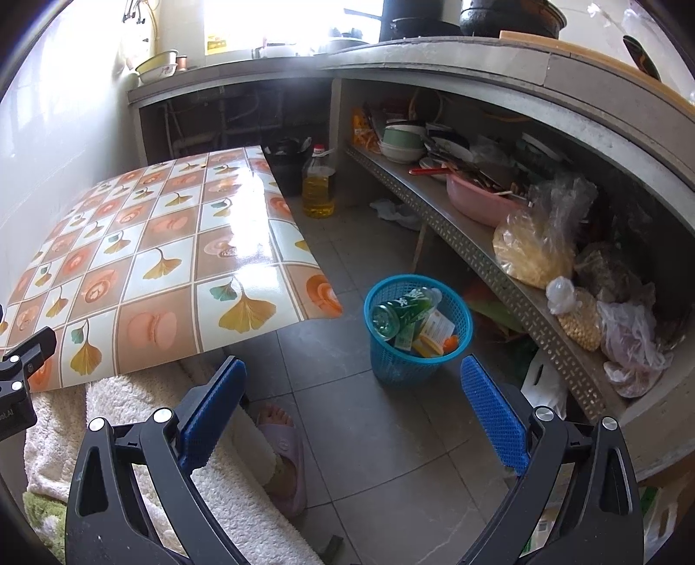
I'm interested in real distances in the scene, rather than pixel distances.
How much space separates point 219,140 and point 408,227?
1.245 metres

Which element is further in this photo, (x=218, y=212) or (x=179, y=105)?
(x=179, y=105)

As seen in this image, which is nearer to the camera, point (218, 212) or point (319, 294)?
point (319, 294)

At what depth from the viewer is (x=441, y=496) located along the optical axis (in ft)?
1.493

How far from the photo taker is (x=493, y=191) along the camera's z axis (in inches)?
20.81

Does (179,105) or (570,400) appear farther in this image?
(179,105)

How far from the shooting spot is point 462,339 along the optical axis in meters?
0.557

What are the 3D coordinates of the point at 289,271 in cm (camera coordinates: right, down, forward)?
(-6.5, -1.5, 26.5)

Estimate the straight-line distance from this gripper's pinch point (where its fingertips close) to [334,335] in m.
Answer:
0.664

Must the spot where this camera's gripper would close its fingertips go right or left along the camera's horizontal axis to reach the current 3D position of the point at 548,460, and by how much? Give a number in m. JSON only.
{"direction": "right", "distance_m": 0.050}

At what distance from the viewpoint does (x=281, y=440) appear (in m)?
0.479

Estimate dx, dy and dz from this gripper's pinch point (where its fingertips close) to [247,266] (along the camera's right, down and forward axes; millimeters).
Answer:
(-112, -58, 132)

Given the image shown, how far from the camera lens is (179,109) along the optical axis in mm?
1091

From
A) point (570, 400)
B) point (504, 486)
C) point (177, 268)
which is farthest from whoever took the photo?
point (504, 486)

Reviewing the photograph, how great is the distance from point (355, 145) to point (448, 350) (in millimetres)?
875

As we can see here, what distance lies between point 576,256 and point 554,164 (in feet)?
1.050

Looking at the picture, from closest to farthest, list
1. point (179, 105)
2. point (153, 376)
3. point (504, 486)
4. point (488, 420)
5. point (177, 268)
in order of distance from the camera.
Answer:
point (488, 420), point (153, 376), point (177, 268), point (504, 486), point (179, 105)

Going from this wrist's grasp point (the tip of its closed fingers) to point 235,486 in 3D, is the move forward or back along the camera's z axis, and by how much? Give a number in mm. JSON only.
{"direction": "forward", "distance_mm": 50}

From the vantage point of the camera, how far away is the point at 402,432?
579 mm

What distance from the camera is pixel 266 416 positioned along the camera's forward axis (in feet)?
1.817

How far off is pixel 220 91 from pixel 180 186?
3.175 ft

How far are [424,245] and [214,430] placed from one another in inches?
29.90

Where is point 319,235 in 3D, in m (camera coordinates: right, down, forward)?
(-0.149, -0.223, 1.137)

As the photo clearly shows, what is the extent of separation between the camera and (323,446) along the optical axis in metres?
0.544

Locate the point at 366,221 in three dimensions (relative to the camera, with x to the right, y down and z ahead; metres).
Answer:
(0.059, -0.309, 1.241)

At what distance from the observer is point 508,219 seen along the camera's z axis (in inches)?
19.09

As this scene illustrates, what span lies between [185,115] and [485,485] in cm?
215.8
